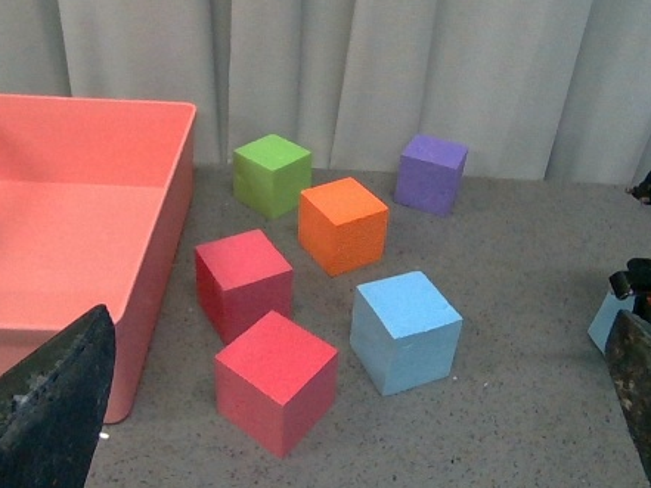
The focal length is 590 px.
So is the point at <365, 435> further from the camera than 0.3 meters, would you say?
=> Yes.
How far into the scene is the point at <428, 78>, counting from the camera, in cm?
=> 66.8 centimeters.
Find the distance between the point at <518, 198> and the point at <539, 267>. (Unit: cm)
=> 13.6 centimeters.
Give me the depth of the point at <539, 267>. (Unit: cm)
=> 58.9 centimeters.
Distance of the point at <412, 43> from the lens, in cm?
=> 62.2 centimeters.
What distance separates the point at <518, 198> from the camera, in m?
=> 0.700 meters.
